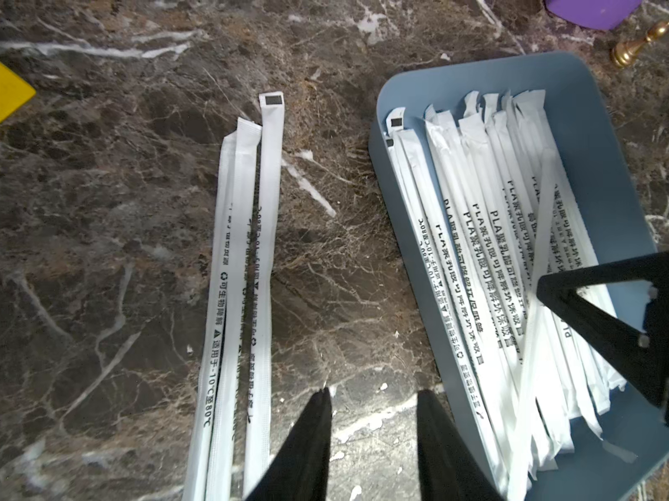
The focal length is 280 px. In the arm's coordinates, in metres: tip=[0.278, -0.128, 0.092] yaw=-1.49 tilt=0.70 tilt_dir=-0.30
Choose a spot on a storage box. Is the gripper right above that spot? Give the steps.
Storage box: pixel (594, 475)
Spot straight below the gripper: (329, 355)
Offset right in the image: about 0.169 m
Offset up in the image: about -0.076 m
Image right, in the arm's axes = (cos(yaw), sin(yaw)) = (cos(-1.49), sin(-1.49)) = (0.081, -0.997)
Image up, in the arm's axes = (-sin(yaw), cos(yaw)) = (0.997, 0.081)
Move = offset right * image right + offset up * image up = 0.169 * (0.081, -0.997) + (-0.076) * (0.997, 0.081) = (-0.062, -0.175) m
Goal = tip + move = (0.278, -0.128) + (-0.062, -0.175) = (0.216, -0.303) m
Distance to move = sqrt((-0.062)^2 + (-0.175)^2) = 0.186 m
Lined up (within 0.02 m)? 0.186 >= 0.02, so no
